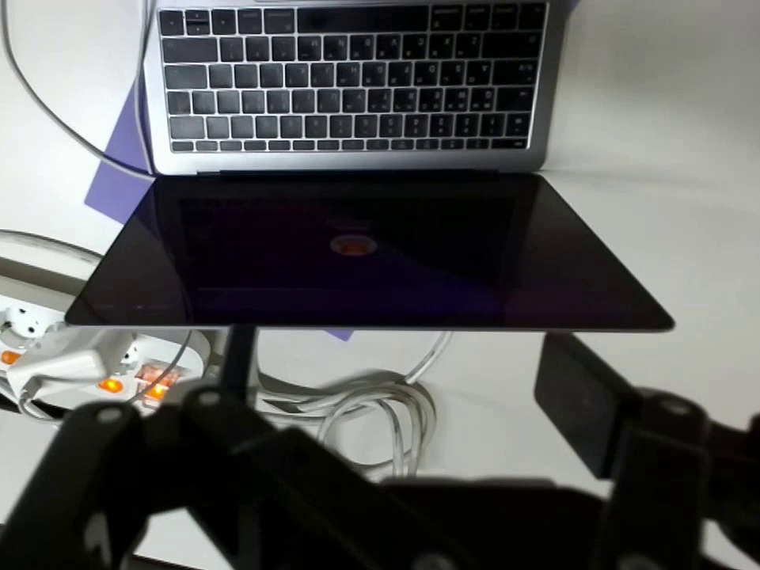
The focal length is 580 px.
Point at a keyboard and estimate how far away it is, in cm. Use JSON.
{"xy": [373, 77], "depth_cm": 42.8}
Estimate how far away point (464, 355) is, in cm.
53.1
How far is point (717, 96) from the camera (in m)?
0.433
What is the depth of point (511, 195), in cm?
42.0
